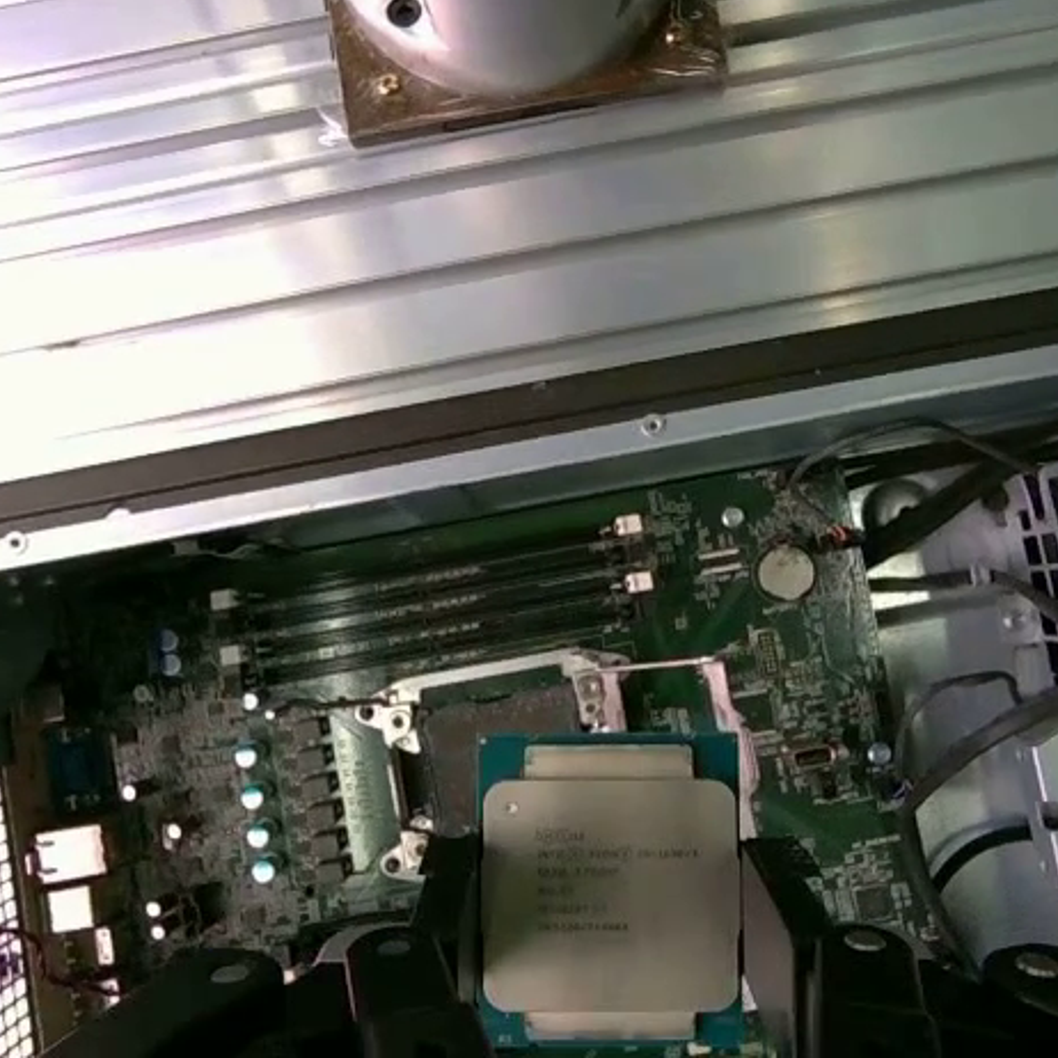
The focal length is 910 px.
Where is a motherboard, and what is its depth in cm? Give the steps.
Position in the image: (294, 701)
Endpoints: (101, 743), (887, 697)
Size in pixels = sqrt((887 - 101)**2 + (743 - 697)**2) = 787 px
Actual size ~ 29.0 cm
Depth = focal length * actual size / size in pixels = 910 * 29.0 / 787 = 33.5 cm
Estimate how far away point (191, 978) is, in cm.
9.9
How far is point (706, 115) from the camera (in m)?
0.37
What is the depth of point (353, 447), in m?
0.19
